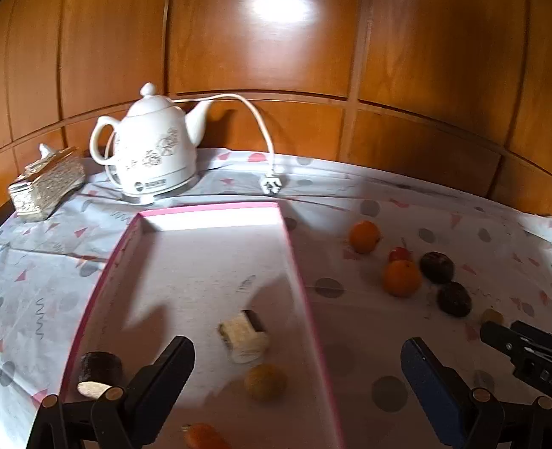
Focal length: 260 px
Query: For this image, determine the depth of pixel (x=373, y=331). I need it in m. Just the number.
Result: 0.206
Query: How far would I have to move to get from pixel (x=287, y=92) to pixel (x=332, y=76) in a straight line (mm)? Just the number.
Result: 92
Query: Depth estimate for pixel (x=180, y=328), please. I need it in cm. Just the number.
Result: 19.8
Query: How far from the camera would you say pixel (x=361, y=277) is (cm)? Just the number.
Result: 26.7
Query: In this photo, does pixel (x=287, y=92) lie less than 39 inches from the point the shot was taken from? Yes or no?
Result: Yes.
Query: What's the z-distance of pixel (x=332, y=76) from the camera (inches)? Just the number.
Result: 17.2
